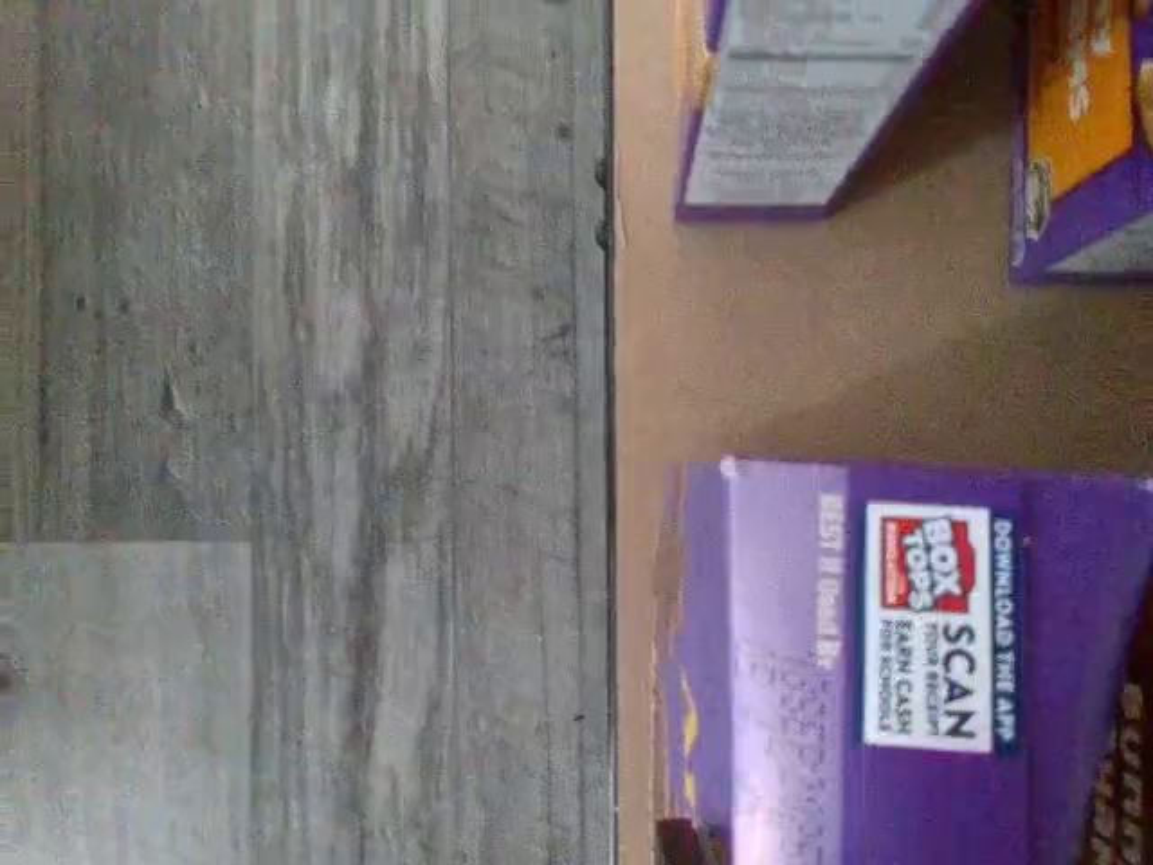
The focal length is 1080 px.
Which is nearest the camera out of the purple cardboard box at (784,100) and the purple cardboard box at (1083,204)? purple cardboard box at (784,100)
